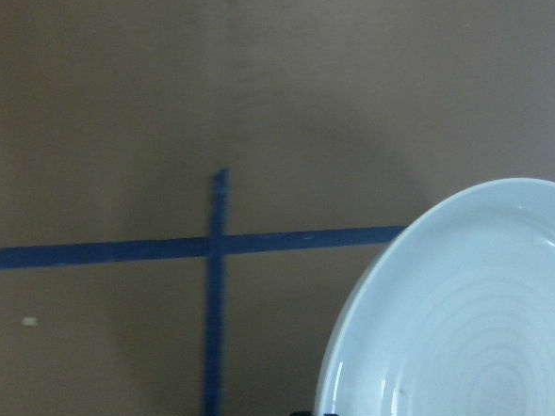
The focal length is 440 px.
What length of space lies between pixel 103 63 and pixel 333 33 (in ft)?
0.394

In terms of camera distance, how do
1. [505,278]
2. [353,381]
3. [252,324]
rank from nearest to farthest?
[353,381], [505,278], [252,324]

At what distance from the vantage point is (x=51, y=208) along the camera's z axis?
19.6 cm

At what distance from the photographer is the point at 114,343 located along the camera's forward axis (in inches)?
7.94

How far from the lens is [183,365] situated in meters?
0.209

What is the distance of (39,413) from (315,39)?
224 millimetres

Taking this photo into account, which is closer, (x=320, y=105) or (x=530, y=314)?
(x=530, y=314)

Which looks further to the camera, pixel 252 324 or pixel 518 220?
pixel 252 324

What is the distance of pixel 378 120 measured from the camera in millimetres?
245

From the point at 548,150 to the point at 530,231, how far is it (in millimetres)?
113

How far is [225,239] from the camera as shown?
217 millimetres

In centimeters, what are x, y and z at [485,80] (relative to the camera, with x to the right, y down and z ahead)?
(12.8, -7.9, 26.7)

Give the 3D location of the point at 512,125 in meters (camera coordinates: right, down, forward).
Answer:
(0.147, -0.052, 0.272)

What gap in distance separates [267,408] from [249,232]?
8.8 cm

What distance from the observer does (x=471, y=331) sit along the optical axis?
189 millimetres

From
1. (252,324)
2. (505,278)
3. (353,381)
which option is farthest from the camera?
(252,324)

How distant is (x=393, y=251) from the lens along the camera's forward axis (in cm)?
17.6

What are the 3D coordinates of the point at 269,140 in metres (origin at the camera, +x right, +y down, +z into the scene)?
(-0.004, -0.035, 0.226)

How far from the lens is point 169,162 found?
211 millimetres

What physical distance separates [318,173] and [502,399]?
0.446 ft

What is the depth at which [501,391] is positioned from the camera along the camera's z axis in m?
0.194

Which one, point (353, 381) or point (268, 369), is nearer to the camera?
point (353, 381)

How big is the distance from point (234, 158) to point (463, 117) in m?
0.143
